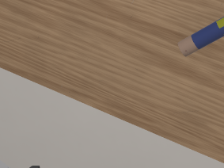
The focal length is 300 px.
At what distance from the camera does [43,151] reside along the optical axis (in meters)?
0.475

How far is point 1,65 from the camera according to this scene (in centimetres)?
43.9

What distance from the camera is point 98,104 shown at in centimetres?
40.8

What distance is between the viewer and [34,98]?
0.442 m

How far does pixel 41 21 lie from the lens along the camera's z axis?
388mm

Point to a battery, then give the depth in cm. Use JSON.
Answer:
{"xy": [208, 34], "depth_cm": 30.5}

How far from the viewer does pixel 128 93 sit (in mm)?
386

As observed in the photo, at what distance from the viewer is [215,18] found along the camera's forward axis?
0.313 metres
